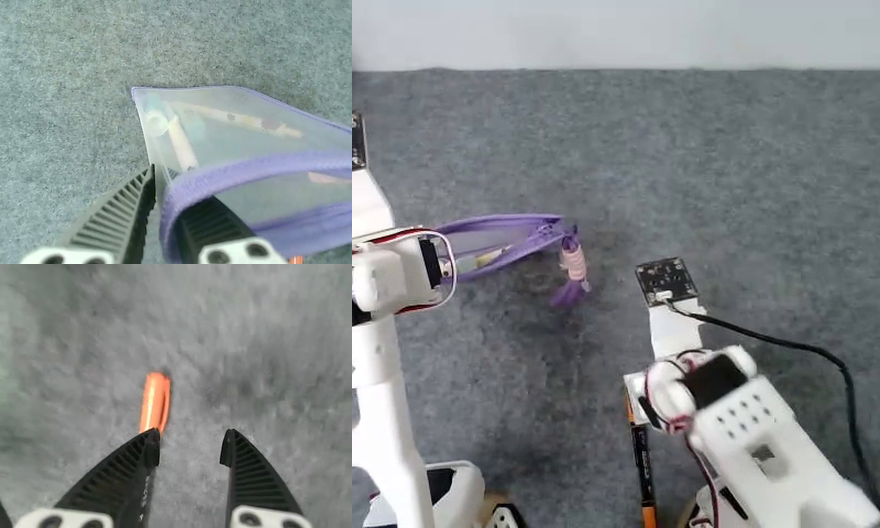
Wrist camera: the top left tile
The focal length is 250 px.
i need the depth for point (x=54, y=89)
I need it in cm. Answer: 27.8cm
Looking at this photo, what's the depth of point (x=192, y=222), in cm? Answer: 9.5cm
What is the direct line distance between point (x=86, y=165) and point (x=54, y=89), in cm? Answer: 9.3cm
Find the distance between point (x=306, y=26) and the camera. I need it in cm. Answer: 31.4cm
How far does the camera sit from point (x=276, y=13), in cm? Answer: 31.2cm
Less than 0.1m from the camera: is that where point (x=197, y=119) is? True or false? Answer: false
